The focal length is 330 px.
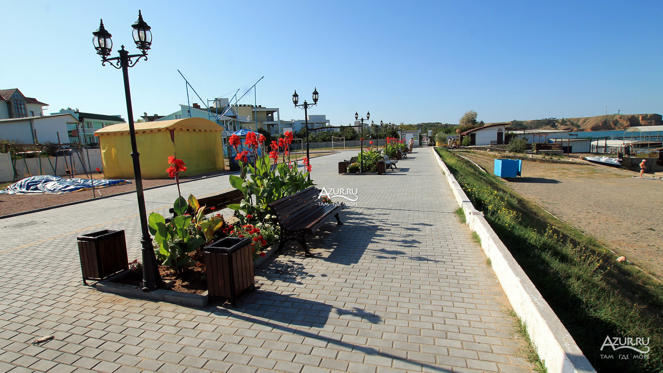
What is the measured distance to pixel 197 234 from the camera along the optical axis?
441 centimetres

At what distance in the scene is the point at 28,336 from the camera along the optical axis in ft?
10.5

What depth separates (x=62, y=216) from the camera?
29.8ft

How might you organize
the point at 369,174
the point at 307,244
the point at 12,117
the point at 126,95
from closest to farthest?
1. the point at 126,95
2. the point at 307,244
3. the point at 369,174
4. the point at 12,117

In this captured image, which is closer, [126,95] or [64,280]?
[126,95]

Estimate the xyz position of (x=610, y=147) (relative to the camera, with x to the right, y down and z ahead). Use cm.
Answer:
(4057, -562, 4756)

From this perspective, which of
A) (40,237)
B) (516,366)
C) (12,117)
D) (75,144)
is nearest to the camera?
(516,366)

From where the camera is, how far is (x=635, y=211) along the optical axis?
12586mm

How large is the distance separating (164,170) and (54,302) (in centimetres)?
1471

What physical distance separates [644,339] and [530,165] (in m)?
34.7

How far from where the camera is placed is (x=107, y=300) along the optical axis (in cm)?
391

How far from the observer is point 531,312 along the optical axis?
283 centimetres

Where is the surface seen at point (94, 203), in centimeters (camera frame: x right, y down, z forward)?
(-791, 56, 1095)

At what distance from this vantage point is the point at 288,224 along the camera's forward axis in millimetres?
5137

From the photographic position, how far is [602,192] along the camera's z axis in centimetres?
1733

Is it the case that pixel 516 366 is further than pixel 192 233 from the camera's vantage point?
No

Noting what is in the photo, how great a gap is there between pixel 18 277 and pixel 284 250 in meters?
3.80

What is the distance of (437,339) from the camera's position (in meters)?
2.92

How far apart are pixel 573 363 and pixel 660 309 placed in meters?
4.90

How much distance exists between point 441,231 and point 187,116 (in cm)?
5537

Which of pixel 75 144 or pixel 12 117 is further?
pixel 12 117

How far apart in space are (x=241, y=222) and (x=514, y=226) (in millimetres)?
5413

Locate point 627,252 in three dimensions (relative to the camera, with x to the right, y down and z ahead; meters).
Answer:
(7.28, 1.61, 8.05)
